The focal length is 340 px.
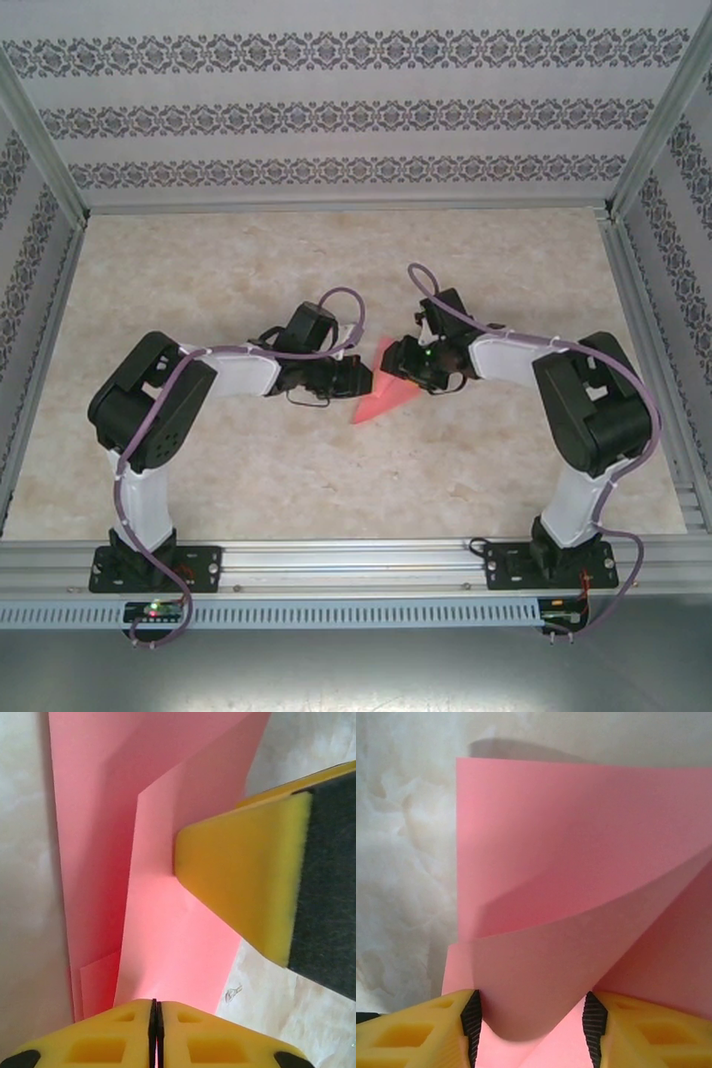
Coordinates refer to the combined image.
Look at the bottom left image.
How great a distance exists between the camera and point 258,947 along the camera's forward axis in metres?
0.076

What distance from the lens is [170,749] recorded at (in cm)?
11.8

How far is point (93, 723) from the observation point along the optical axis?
95 mm

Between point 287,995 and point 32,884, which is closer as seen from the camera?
point 32,884

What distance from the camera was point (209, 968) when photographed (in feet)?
0.452

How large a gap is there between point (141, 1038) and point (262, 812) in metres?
0.052

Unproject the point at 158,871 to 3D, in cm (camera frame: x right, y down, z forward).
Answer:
(-0.6, -0.6, 10.7)

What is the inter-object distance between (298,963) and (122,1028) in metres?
0.040

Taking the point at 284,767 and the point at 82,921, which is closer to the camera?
the point at 82,921

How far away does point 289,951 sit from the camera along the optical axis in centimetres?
7.2

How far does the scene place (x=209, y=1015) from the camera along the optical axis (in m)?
0.081

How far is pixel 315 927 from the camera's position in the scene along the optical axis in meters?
0.068

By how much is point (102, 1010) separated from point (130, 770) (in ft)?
0.250

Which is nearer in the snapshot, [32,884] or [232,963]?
[32,884]

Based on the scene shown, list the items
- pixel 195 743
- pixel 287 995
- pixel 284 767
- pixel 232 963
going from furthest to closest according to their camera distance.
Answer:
pixel 287 995, pixel 284 767, pixel 232 963, pixel 195 743

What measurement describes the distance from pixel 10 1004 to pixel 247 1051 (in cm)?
5.8

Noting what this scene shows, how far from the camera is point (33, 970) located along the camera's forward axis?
3.40 inches

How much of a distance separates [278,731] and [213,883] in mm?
126

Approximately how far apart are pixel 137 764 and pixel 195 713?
3.6 centimetres

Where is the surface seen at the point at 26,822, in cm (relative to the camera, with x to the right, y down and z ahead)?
(-3.8, -1.7, 8.3)

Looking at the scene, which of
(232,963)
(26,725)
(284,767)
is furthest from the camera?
(284,767)

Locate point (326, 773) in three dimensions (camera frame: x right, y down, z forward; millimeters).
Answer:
(55, -43, 129)

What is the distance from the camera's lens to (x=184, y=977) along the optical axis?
12.7cm
